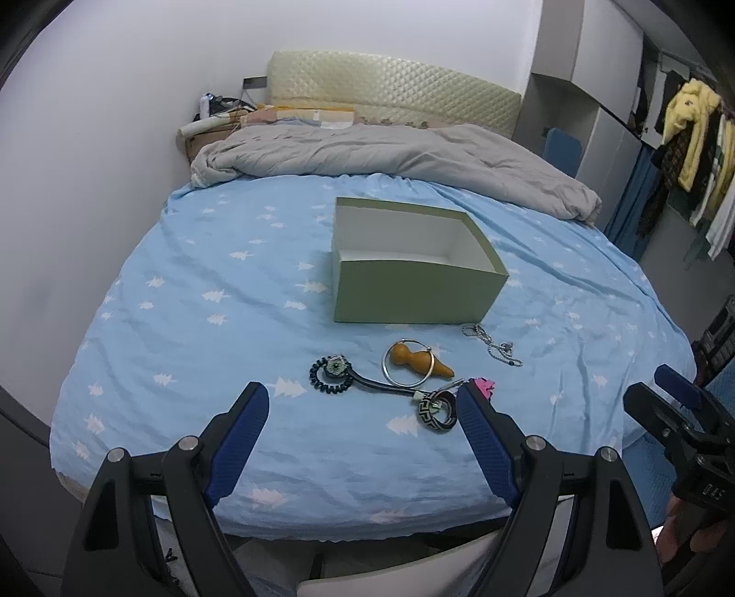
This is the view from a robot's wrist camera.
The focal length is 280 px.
is the rumpled grey duvet at (391,155) more distant from the lens than the orange gourd pendant at (415,358)

yes

Farther one, the point at (305,419) or the quilted headboard at (394,90)?

the quilted headboard at (394,90)

What's the straight distance from the rumpled grey duvet at (391,155) over to the orange gourd pendant at (415,358), in metres?

0.70 m

Please report the distance between the lens and the point at (415,136). [metres]

1.13 m

closer one? the point at (341,399) / the point at (546,371)

the point at (341,399)

Work out how far the point at (505,94) is from the camera's viewpoint. [metres]

1.40 m

